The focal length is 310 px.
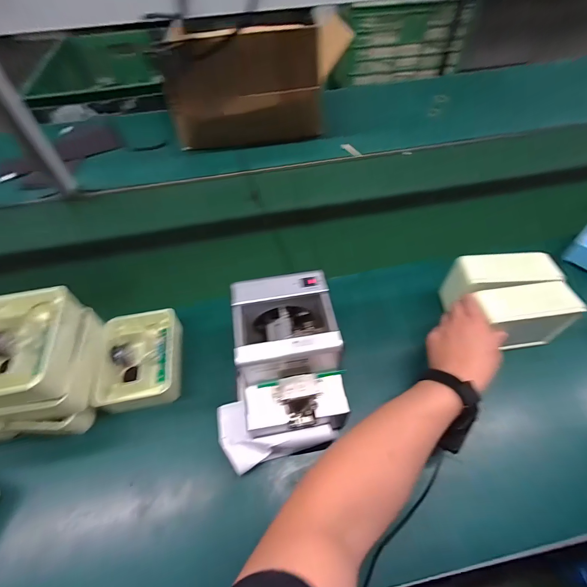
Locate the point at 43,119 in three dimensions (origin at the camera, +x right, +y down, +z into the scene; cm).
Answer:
(-82.0, -56.7, 103.6)

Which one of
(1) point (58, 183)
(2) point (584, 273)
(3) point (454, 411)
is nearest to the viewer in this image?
(3) point (454, 411)

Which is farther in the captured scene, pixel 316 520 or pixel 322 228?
pixel 322 228

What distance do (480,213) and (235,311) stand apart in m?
0.561

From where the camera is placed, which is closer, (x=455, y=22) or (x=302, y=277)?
(x=302, y=277)

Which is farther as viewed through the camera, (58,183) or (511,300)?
(58,183)

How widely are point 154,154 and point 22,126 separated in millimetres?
334

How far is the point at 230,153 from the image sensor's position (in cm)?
104.7

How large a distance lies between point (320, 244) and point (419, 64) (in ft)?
4.769

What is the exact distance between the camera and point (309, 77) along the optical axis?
2.683ft

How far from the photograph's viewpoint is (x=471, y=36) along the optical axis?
1.642 metres

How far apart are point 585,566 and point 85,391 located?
110.1 centimetres

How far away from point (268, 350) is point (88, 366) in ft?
0.893

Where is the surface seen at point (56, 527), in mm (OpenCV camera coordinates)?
(-297, 295, 389)

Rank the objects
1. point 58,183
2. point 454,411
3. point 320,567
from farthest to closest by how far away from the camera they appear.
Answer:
point 58,183, point 454,411, point 320,567

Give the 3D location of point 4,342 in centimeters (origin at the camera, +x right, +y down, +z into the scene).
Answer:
(-36.7, 6.3, 39.9)

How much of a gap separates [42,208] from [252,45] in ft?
2.125

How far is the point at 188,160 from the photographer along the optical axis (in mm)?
1014

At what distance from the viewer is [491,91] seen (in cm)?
128.6

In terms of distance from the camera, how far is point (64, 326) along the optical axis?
1.373 feet

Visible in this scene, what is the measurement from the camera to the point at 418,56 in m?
1.573

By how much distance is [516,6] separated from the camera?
144.1 centimetres

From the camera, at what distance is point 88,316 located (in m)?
0.462
